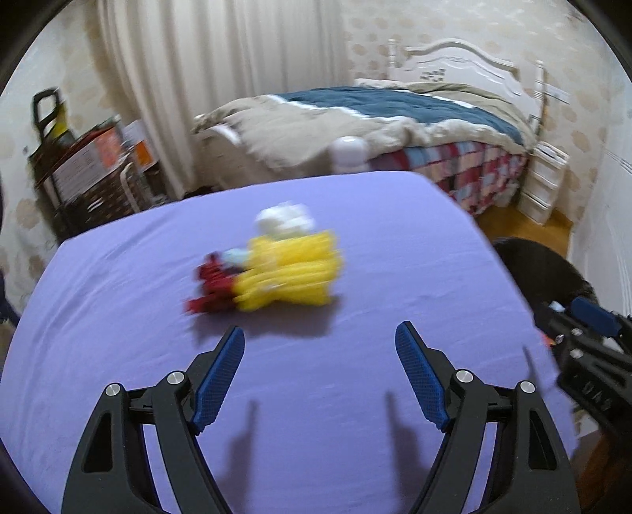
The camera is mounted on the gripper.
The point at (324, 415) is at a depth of 12.1 cm.
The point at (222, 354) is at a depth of 8.9 cm.
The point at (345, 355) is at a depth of 14.9 cm.
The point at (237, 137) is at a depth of 67.5 cm.
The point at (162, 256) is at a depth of 24.4 cm.
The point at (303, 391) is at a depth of 13.4 cm.
